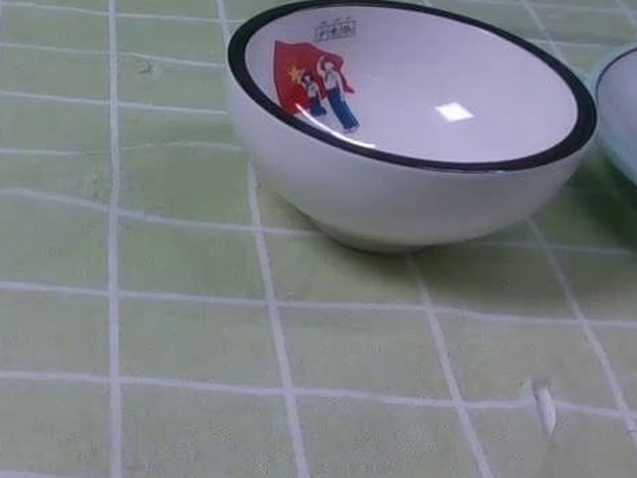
Does the bowl seen at (412, 122) measure less than 21 centimetres from side to side?
A. Yes B. No
Answer: A
